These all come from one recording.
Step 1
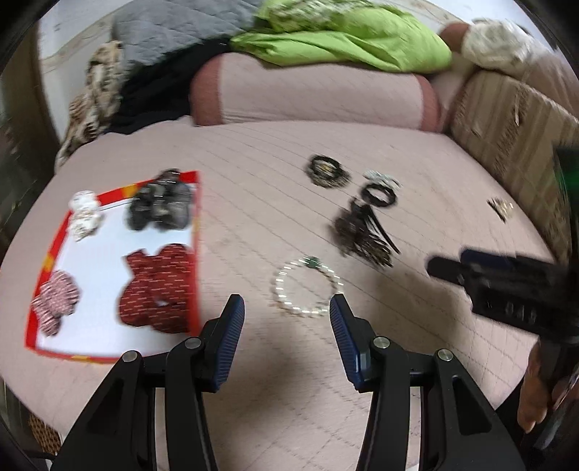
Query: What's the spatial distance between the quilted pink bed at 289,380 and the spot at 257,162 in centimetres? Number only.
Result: 33.8
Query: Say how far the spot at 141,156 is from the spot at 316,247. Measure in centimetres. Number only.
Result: 45.3
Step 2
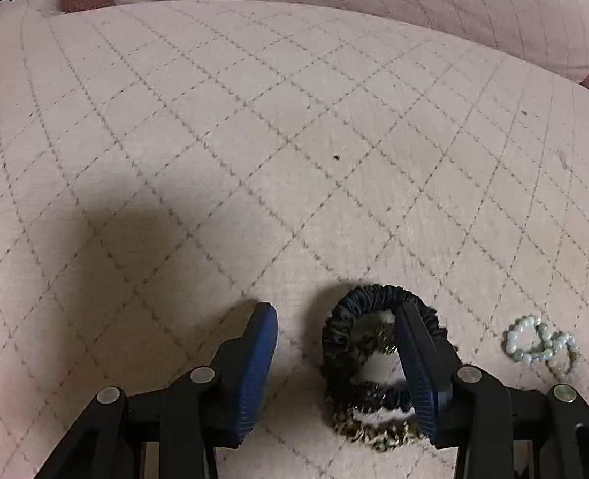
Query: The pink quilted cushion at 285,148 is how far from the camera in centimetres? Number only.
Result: 16.4
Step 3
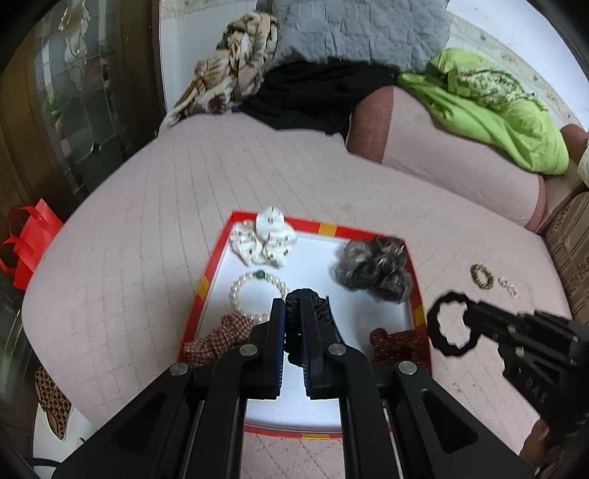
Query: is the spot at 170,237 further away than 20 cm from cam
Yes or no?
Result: yes
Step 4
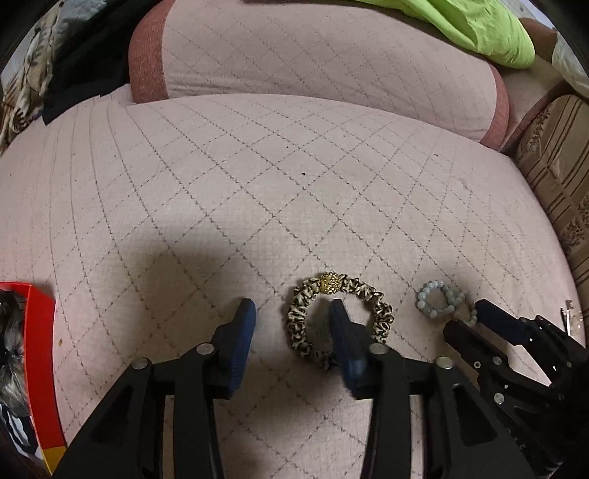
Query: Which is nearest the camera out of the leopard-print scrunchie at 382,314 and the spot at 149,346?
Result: spot at 149,346
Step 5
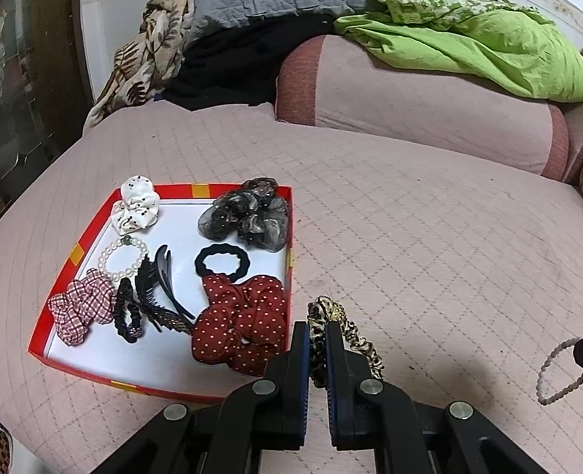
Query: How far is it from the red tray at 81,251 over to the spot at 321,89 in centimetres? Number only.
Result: 56.0
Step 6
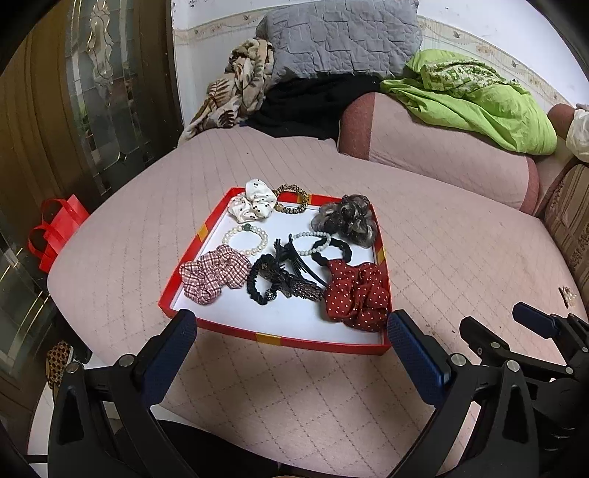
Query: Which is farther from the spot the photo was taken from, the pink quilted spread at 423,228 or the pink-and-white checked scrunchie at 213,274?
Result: pink quilted spread
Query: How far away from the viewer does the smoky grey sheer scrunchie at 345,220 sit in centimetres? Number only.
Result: 32.6
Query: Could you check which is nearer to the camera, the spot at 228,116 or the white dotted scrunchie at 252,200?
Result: white dotted scrunchie at 252,200
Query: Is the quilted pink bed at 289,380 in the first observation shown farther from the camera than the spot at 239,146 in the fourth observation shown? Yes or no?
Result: no
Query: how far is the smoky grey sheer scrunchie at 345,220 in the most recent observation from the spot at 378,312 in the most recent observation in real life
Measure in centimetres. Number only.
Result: 14.9
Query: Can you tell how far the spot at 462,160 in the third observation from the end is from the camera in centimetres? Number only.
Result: 25.4
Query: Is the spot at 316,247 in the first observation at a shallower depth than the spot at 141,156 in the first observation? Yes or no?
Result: yes
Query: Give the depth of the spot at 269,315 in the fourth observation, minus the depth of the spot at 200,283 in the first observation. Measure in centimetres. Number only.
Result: -9.7
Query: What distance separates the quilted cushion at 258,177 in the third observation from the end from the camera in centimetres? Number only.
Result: 17.2
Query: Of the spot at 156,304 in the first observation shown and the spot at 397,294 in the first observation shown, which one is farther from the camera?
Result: spot at 397,294 in the first observation shown
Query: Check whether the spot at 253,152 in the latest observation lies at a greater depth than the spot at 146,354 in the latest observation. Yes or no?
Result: yes
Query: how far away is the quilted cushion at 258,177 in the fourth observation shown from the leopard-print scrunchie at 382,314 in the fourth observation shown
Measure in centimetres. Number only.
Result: 13.2
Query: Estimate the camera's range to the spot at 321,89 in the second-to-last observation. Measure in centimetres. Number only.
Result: 58.8
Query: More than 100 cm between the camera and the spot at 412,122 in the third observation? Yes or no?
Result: no
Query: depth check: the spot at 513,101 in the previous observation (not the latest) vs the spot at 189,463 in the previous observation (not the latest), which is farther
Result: spot at 513,101 in the previous observation (not the latest)
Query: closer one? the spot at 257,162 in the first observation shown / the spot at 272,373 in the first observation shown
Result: spot at 272,373 in the first observation shown
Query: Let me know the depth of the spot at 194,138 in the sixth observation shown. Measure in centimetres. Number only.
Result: 71.7
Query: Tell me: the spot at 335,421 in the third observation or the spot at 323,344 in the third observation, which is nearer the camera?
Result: spot at 323,344 in the third observation
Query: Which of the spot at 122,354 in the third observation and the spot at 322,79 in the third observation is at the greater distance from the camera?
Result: spot at 322,79 in the third observation
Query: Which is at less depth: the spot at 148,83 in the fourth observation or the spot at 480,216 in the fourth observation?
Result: spot at 480,216 in the fourth observation
